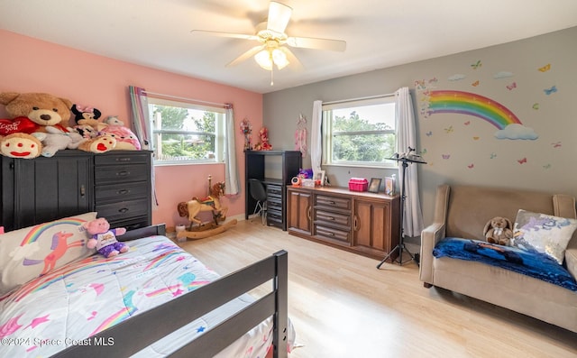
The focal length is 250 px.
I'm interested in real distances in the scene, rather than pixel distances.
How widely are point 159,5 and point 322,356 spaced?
283 centimetres

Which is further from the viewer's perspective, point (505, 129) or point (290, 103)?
point (290, 103)

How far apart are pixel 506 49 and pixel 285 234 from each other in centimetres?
353

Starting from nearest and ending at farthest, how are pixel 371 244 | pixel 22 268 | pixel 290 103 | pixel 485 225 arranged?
pixel 22 268 → pixel 485 225 → pixel 371 244 → pixel 290 103

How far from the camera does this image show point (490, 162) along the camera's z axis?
109 inches

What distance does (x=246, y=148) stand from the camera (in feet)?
15.6

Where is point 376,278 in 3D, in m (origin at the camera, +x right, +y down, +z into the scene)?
(0.92, 1.04, 2.67)

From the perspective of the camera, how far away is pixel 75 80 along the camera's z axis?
9.45 feet

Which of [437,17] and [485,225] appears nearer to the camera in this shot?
[437,17]

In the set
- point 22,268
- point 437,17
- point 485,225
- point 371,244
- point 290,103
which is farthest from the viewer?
point 290,103

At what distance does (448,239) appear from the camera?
255 centimetres

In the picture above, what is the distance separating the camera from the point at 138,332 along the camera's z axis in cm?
77

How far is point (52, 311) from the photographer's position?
1.35 meters

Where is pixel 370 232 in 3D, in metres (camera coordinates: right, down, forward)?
(1.04, 0.67, 3.20)

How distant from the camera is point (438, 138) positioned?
3.08 m

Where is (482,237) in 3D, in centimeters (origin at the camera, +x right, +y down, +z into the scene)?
(198, 60, 259)

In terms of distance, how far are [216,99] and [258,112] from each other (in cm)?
96

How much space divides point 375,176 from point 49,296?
136 inches

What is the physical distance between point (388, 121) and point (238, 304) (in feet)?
10.1

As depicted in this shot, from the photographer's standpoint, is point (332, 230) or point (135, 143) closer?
point (135, 143)

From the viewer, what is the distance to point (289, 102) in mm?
4578

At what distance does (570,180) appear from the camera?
2402mm

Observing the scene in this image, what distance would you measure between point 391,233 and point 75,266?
305 centimetres
